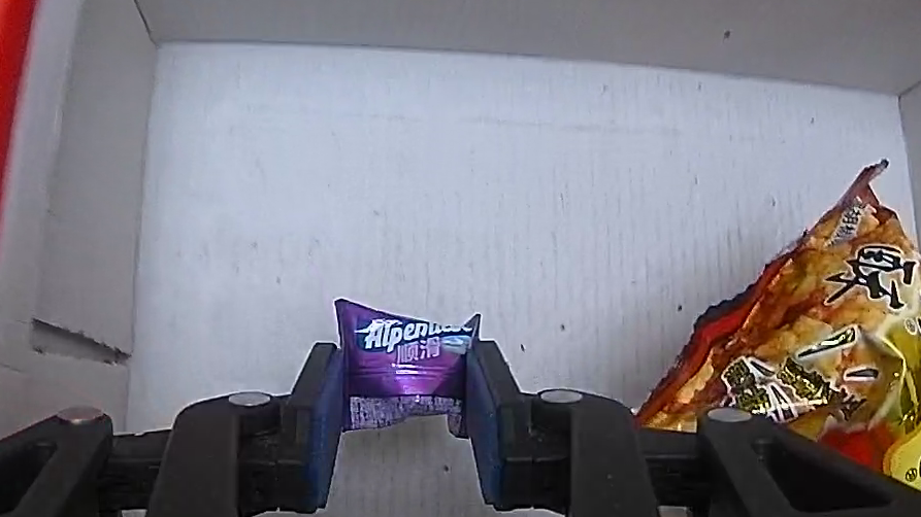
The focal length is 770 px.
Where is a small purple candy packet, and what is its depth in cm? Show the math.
Position in the image: (401, 364)
Edge pixels: (395, 421), (406, 318)
Size in pixels = √((406 − 395)² + (421 − 318)²) = 104 px
Actual size ≈ 2.2 cm
Distance from the camera = focal length × actual size / size in pixels = 770 × 2.2 / 104 = 16.3 cm
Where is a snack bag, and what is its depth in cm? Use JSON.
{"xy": [849, 345], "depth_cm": 13.1}
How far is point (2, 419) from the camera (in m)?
0.118
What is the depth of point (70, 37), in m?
0.143
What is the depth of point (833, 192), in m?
0.240
